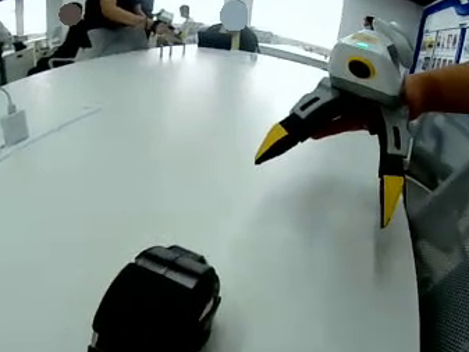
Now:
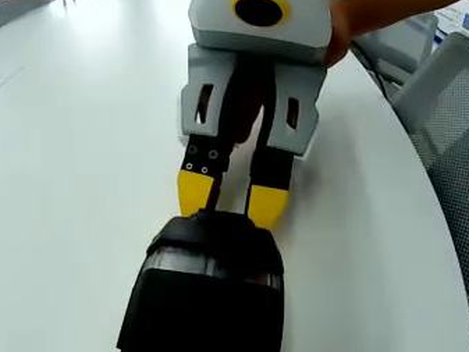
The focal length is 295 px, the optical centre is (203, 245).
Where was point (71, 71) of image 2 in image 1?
[151, 123]
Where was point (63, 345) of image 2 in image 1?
[75, 319]
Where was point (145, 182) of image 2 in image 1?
[178, 230]
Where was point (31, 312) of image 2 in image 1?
[61, 289]
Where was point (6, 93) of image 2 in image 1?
[93, 122]
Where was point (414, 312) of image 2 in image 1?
out of view
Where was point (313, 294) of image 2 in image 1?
[276, 345]
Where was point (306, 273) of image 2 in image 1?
[276, 328]
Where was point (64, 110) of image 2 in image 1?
[136, 155]
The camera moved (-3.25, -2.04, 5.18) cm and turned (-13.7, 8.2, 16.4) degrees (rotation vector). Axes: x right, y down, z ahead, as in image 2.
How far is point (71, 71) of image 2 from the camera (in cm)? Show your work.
Same point in image 1: (151, 123)
Lens distortion: too large to triangulate
Depth by eye ≈ 34.4 cm
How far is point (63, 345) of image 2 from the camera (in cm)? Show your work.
Same point in image 1: (75, 319)
Lens distortion: too large to triangulate
Depth by eye ≈ 15.0 cm
